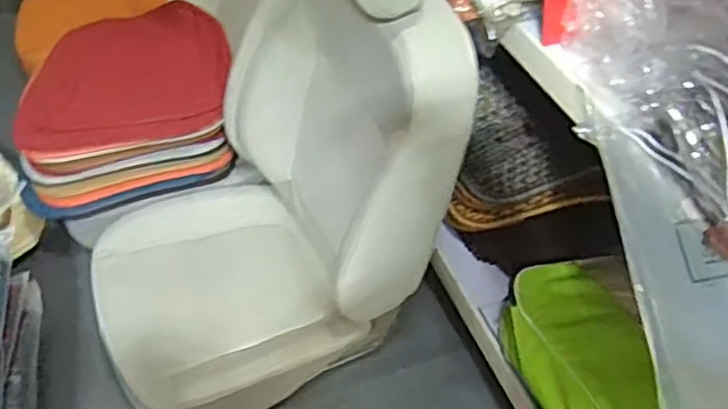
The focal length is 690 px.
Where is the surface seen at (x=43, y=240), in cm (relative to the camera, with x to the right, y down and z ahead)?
(-76.2, 8.5, 156.0)

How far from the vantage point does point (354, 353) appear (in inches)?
53.61

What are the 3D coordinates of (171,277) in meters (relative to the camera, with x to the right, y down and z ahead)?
(-0.377, 0.143, 1.304)

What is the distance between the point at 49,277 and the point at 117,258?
1.110 ft

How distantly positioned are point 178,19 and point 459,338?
99.0cm

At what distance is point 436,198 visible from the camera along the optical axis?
1.104 metres

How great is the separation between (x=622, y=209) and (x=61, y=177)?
1.143 meters

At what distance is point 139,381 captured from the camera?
125.1 cm

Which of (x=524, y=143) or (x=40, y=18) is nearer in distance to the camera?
(x=524, y=143)

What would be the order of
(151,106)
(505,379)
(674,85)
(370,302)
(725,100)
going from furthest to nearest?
(151,106), (505,379), (370,302), (674,85), (725,100)

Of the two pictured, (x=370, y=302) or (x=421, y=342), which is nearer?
(x=370, y=302)

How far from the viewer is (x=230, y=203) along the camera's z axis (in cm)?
159.4

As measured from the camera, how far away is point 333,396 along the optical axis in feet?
4.398

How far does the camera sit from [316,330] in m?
1.360

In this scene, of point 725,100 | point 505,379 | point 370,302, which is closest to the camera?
point 725,100

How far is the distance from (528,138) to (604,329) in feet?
1.456

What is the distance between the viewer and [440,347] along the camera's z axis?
1.393m

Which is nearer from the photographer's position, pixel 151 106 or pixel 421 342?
pixel 421 342

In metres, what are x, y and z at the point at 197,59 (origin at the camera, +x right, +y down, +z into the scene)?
(-0.405, -0.351, 1.624)

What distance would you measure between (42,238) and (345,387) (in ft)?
2.595

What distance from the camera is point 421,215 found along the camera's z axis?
111.7 centimetres

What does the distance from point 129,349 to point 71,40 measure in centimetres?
74.6

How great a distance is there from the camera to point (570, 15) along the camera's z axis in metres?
0.949
